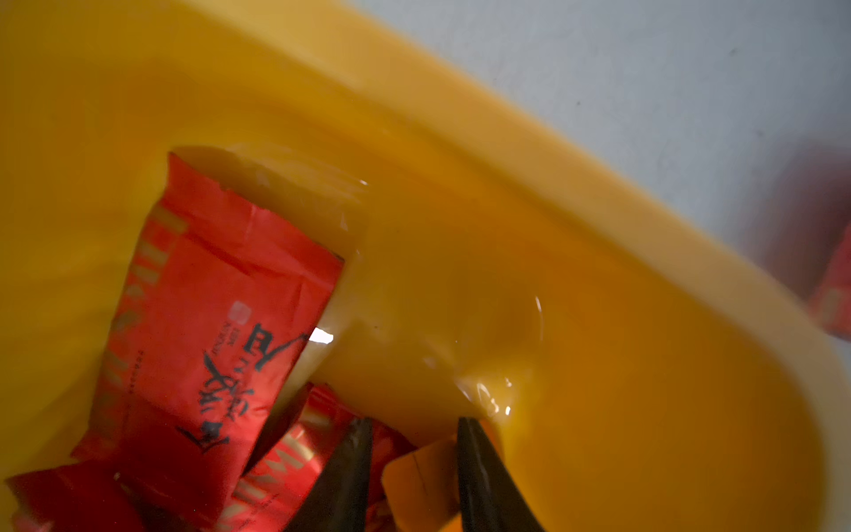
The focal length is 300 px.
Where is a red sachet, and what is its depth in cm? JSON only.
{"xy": [228, 287], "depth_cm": 7.4}
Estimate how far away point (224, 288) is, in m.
0.074
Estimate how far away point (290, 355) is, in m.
0.079
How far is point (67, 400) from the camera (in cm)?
8.2
